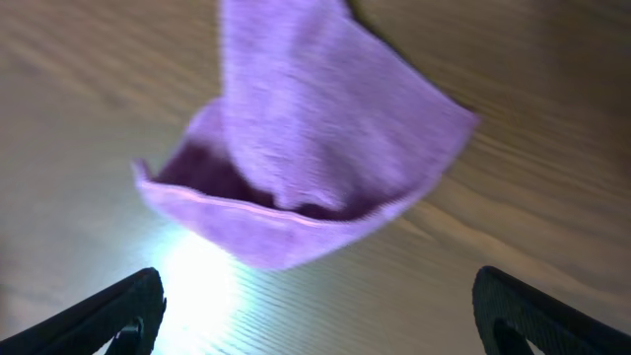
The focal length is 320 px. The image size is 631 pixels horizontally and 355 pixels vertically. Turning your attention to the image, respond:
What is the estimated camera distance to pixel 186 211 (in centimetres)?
23.8

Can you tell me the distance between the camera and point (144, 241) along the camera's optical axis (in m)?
0.268

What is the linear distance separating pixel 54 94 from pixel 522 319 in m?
0.346

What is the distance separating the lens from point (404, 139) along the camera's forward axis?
244 mm

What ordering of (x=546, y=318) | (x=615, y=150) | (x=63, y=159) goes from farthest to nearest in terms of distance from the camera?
1. (x=63, y=159)
2. (x=615, y=150)
3. (x=546, y=318)

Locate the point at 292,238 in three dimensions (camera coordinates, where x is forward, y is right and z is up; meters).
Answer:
(0.250, -0.016, -0.048)

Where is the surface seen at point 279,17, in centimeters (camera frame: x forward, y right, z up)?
(24.5, -2.5, 12.2)

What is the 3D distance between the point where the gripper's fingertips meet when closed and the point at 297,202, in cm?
15.7

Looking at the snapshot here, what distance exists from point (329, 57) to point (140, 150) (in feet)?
0.563

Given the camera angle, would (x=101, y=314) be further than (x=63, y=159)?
No

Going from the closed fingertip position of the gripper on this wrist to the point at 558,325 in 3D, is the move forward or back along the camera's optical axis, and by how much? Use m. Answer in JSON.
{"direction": "back", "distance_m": 0.033}

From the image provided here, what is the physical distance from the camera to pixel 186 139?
0.259m

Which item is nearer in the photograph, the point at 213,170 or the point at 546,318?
the point at 546,318

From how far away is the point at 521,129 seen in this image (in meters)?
0.236

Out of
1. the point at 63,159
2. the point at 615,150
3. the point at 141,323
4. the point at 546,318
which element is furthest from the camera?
the point at 63,159

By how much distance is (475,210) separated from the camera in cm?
24.2

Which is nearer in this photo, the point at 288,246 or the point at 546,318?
the point at 546,318

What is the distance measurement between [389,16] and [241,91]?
127mm

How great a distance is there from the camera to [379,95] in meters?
0.243

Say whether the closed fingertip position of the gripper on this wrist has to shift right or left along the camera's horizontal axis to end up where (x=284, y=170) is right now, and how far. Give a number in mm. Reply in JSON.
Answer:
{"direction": "left", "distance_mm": 22}

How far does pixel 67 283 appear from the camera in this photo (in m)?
0.277

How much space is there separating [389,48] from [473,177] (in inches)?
4.58

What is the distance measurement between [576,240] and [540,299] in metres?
0.222

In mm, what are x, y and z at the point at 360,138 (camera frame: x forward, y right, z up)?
(246, 37, 29)

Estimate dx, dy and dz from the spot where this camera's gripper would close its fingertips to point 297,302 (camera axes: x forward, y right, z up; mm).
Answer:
(164, -12, -67)

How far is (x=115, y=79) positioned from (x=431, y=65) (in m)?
0.253

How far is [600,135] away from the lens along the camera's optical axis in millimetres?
231
